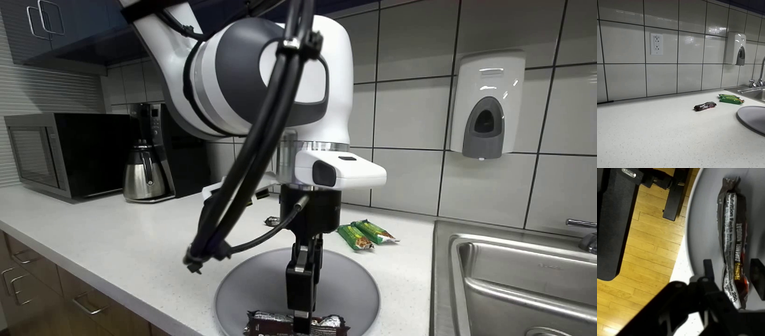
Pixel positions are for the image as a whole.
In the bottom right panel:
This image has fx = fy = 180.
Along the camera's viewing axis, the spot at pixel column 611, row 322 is 1.49 m out.
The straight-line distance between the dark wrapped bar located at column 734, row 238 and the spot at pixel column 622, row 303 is 1.39 m.
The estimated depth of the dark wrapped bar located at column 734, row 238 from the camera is 0.16 m.
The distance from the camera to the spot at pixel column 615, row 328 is 1.50 m.
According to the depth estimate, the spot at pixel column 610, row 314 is 1.46 m from the camera.
